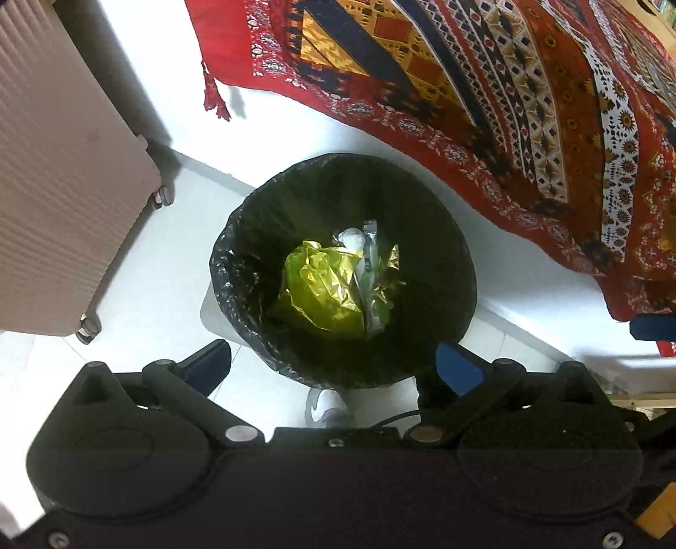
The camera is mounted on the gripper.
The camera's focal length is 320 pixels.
Q1. Please tell me whether the spot at (118, 275) or the spot at (266, 72) is farther from the camera.
1: the spot at (118, 275)
2: the spot at (266, 72)
A1. 1

Q2. How far away from the viewer does the spot at (501, 291) sit?
1: 186 centimetres
2: 125 centimetres
3: 57 centimetres
4: 85 centimetres
A2. 3

Q3. Please tell me the depth of the spot at (342, 482) as seen from the camera.
1: 5 centimetres
2: 1 centimetre
3: 2 centimetres
A3. 1

Q4. Does the spot at (449, 60) fall at a range of less than 40 centimetres from the camera?
1: Yes
2: No
A4. 1

